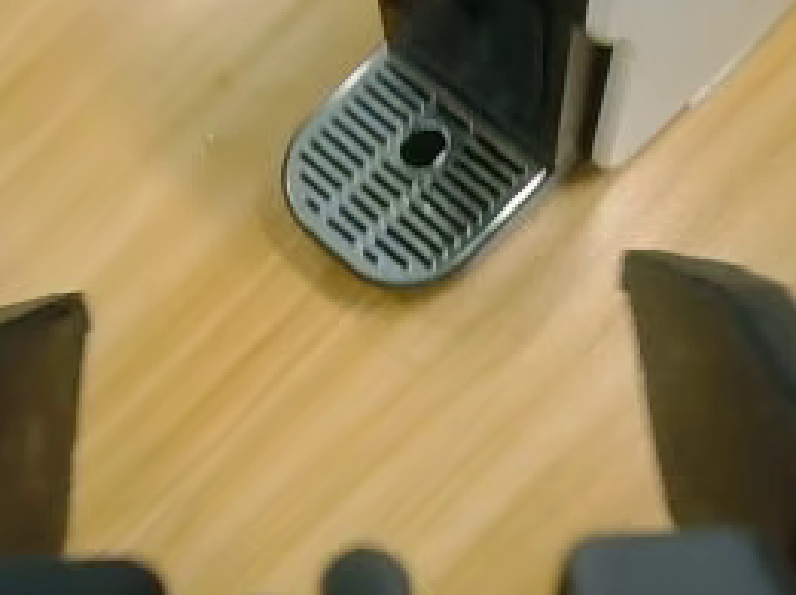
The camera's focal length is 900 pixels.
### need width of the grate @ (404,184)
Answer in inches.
3.3 in

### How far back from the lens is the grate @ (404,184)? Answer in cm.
33.2 cm

